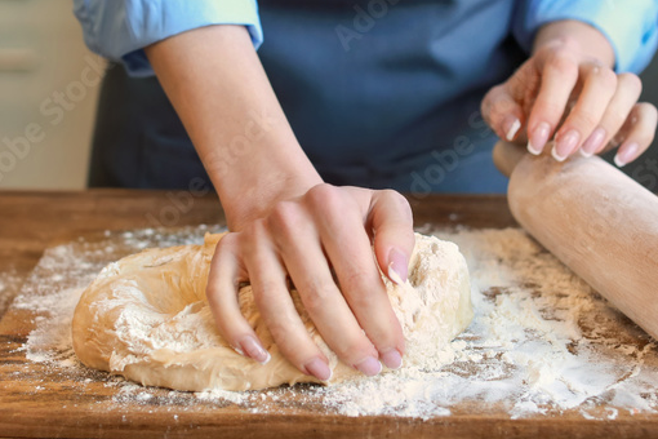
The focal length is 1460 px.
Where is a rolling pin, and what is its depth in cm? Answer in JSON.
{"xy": [654, 265], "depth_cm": 82.3}
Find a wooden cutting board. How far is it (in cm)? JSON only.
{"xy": [320, 417], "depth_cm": 75.2}
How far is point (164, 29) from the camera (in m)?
0.890
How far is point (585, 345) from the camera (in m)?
0.838
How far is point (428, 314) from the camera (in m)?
0.820
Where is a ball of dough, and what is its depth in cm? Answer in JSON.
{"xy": [187, 338], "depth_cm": 79.9}
